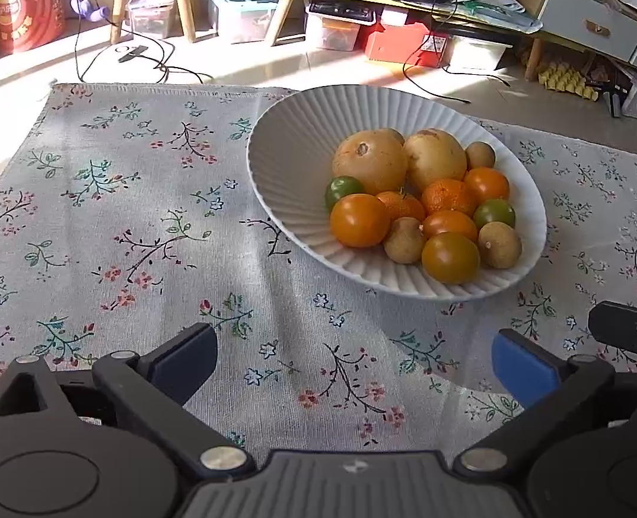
From the camera's point of view, is the point at (13, 354) or the point at (201, 237) farther away? point at (201, 237)
is the fruit-filled white bowl located at (286, 155) further away than 0.2 meters from cam yes
What's the depth of the point at (511, 292) in this frame, in metres? Just the number. 0.264
Any idea how far the point at (511, 292) is from the fruit-filled white bowl located at (286, 155), in metres? Just the number. 0.170
Checking: how far is the point at (260, 237) from my camera right now, in metres? Just the number. 0.261
